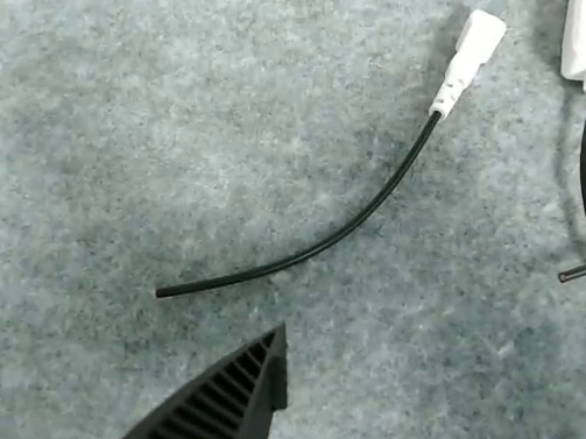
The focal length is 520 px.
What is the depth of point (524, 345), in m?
0.179
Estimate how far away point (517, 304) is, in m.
0.183
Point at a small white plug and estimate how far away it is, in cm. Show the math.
Position in the image: (485, 29)
Opposite edges: (441, 115), (491, 16)
Size in pixels = sqrt((491 - 441)^2 + (115 - 16)^2) = 111 px
Physical size ≈ 3.9 cm
Distance from the camera = focal length * physical size / size in pixels = 520 * 3.9 / 111 = 18.3 cm
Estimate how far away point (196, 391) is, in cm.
10.7
